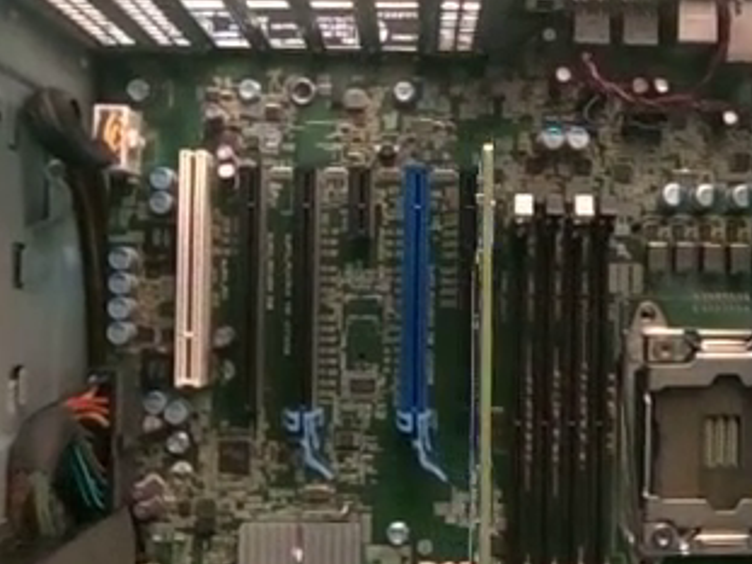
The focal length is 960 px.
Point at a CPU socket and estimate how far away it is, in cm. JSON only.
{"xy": [716, 427], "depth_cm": 35.8}
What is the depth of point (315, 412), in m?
0.347
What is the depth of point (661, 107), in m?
0.361
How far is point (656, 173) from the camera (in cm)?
36.3
